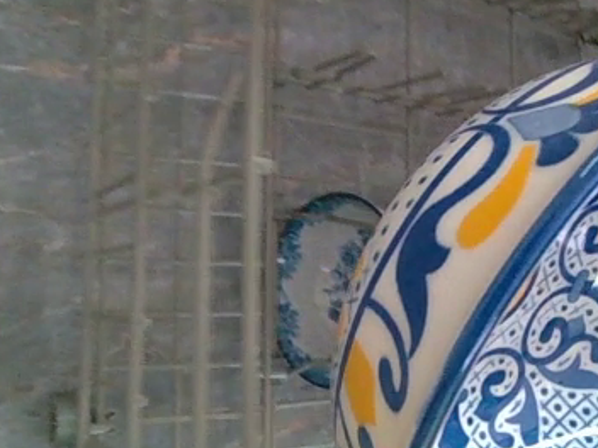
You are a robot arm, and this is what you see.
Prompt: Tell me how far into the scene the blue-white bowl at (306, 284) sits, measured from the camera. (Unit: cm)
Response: Its depth is about 44.5 cm.

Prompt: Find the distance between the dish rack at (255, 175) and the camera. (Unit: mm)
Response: 197 mm.

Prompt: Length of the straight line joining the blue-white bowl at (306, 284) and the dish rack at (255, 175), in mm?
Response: Close to 255 mm.

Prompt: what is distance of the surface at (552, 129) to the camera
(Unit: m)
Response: About 0.077 m from the camera.

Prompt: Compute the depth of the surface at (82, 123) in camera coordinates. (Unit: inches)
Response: The camera is 16.3 in from the surface at (82, 123).

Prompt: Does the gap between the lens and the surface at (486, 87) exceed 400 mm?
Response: yes

